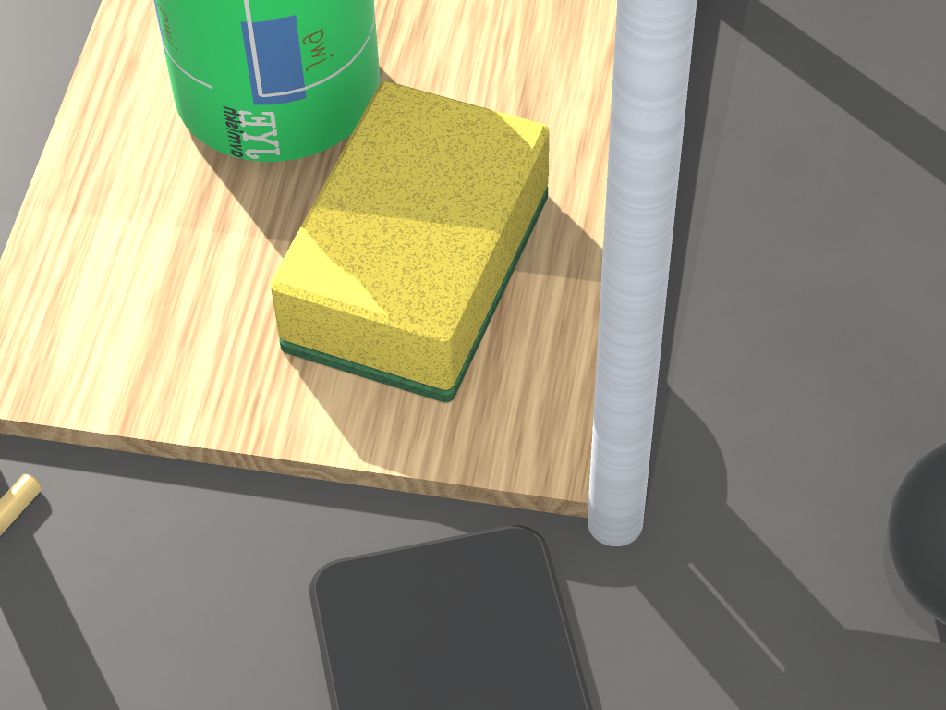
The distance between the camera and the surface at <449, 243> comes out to 60.6 cm.
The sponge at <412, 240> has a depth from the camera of 60.7 cm.
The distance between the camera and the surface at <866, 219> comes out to 66.5 cm.
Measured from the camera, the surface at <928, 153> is 68.1 cm away.
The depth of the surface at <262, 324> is 63.4 cm.
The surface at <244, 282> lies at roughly 64.4 cm from the camera.
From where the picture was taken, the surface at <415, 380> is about 61.1 cm away.
